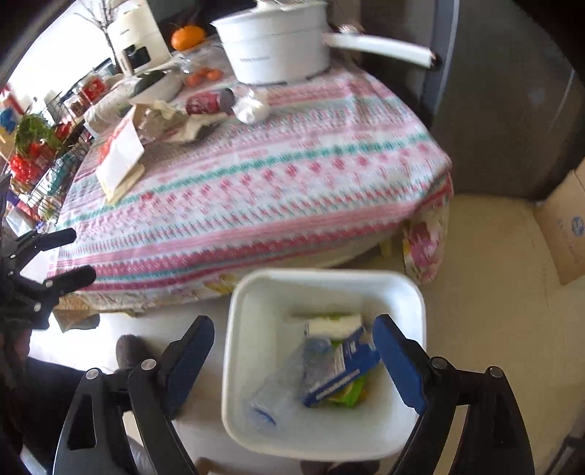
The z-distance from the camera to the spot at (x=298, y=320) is 411mm.
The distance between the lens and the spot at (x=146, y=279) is 247mm.
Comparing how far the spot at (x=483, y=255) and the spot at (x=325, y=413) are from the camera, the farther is the spot at (x=483, y=255).
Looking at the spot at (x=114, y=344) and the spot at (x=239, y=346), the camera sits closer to the spot at (x=239, y=346).
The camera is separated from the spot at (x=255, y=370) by 261mm.
